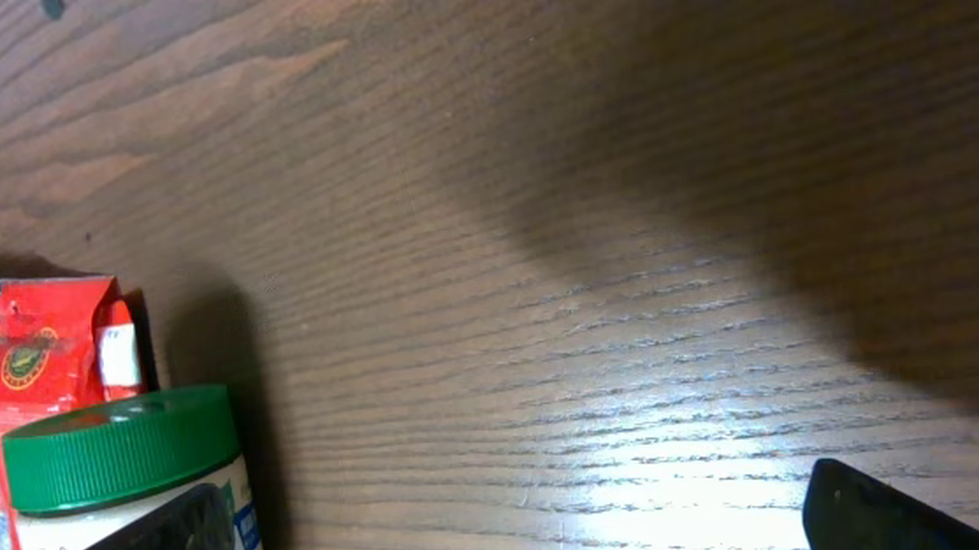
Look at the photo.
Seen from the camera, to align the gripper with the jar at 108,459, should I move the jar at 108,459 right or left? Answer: right
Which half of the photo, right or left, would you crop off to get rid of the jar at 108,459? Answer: left
